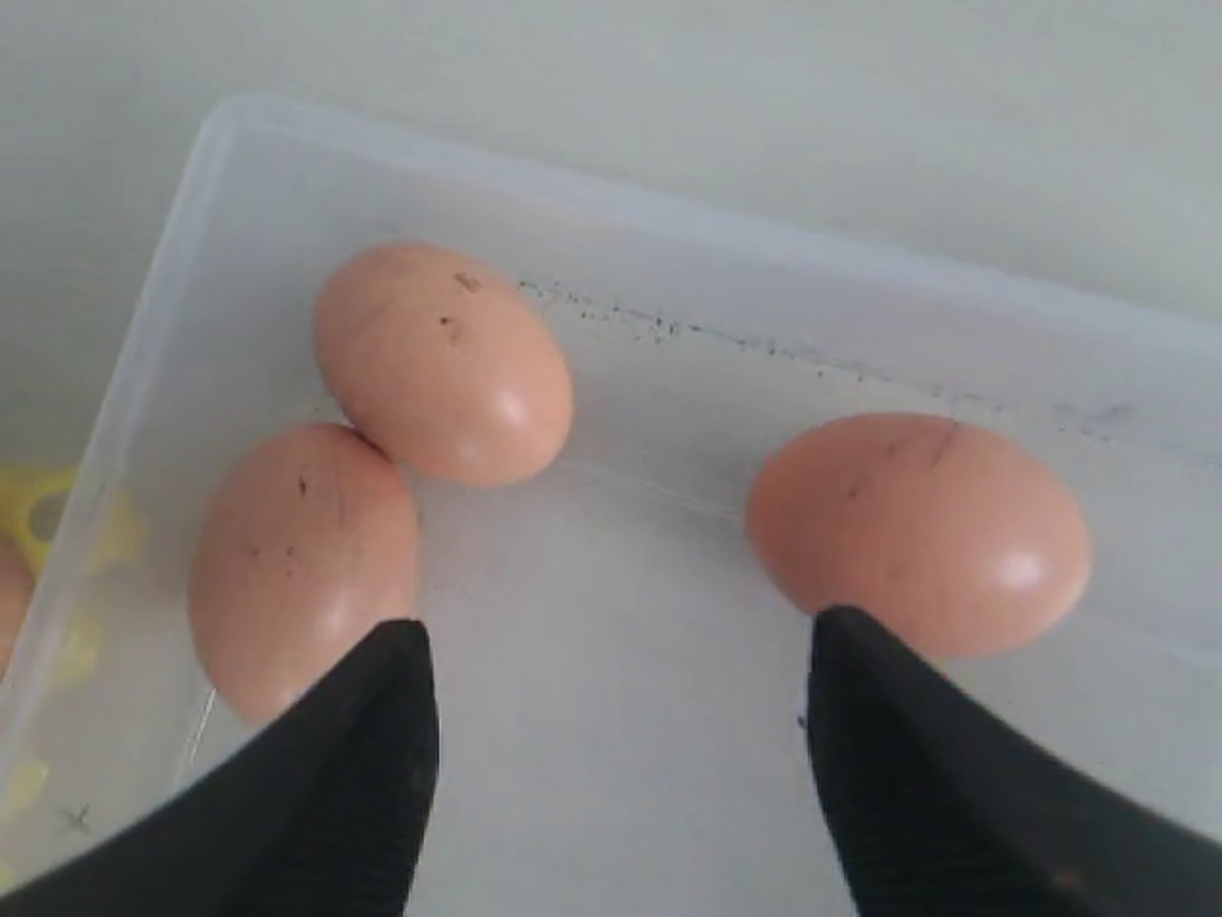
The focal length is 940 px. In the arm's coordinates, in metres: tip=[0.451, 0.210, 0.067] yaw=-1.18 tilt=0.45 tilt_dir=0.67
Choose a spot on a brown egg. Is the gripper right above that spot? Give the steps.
Brown egg: pixel (919, 520)
Spot straight below the gripper: (659, 607)
Error right in the image ≈ 0.045 m
Error up in the image ≈ 0.022 m
Image right, in the arm's axes = (cos(yaw), sin(yaw)) = (cos(-1.18), sin(-1.18)) = (0.381, -0.925)
Image up, in the arm's axes = (-sin(yaw), cos(yaw)) = (0.925, 0.381)
Move = error right × image right + error up × image up = 0.045 × (0.381, -0.925) + 0.022 × (0.925, 0.381) = (0.037, -0.033) m
New position = tip + move = (0.451, 0.210) + (0.037, -0.033) = (0.488, 0.177) m
Distance to move = √(0.037² + (-0.033)²) = 0.050 m
Lined up (within 0.02 m)? 0.050 ≥ 0.02, so no
